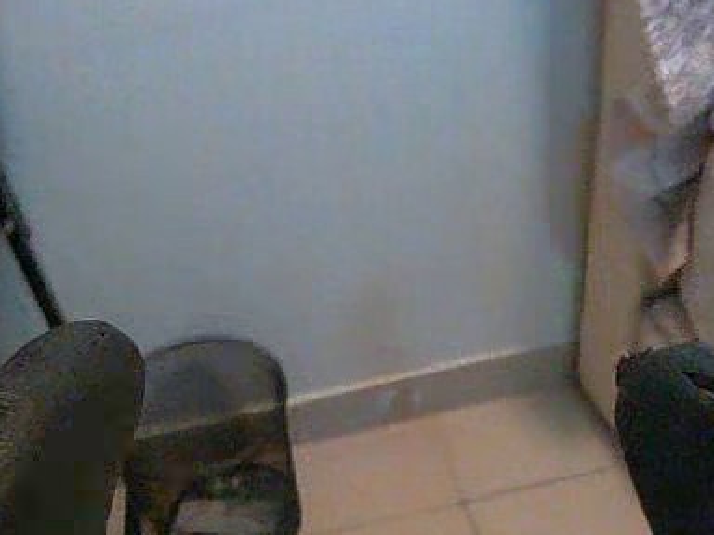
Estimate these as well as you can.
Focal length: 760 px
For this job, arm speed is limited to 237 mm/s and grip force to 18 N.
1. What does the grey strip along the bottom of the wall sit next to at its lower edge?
The grey strip is next to the beige floor.
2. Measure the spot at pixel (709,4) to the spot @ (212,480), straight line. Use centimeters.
83.1
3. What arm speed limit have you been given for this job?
The arm speed limit is 237 mm/s.
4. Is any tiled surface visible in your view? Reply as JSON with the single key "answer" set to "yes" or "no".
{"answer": "yes"}
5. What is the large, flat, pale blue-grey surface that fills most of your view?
a wall
